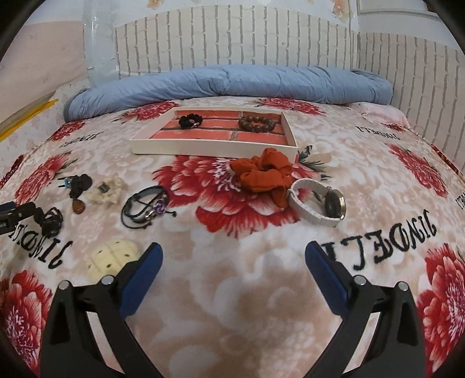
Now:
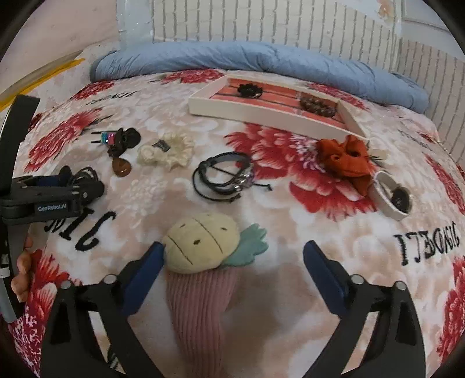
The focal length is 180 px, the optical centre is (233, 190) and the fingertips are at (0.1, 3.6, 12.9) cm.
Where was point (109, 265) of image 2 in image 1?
[66, 278]
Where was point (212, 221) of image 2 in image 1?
[119, 248]
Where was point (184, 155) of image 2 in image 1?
[114, 195]
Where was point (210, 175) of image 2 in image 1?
[134, 208]
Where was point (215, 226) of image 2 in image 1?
[121, 253]
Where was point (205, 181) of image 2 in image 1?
[127, 214]
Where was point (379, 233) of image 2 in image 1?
[297, 245]
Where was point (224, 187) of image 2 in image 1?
[137, 217]
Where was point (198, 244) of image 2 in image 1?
[109, 268]
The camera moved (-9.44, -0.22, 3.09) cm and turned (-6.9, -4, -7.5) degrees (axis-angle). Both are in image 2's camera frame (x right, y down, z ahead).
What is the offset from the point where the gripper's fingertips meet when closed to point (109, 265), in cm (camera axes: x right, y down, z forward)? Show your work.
Match in image 1: (66, 278)
Lens distortion: too large to triangulate
Depth by eye: about 11.8 cm
Right of the camera: about -10.7 cm
Down from the camera: about 6.5 cm
Offset = (right, down, depth) - fingertips = (-10.7, 6.5, 11.8) - (0.1, 3.6, 12.9) = (-10.8, 2.9, -1.1) cm
Between the fingers? no
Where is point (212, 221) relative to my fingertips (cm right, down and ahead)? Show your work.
Match in image 1: (119, 248)
Lens distortion: too large to triangulate
Depth by eye: about 12.3 cm
Right of the camera = (x - centre x) * depth / focal length = (212 - 233) * 12.3 / 180 = -1.4 cm
Down from the camera = (y - centre y) * depth / focal length = (221 - 190) * 12.3 / 180 = 2.1 cm
Offset = (right, down, depth) - fingertips = (-1.4, 2.1, 12.3) - (0.1, 3.6, 12.9) = (-1.5, -1.5, -0.6) cm
Between the fingers? maybe
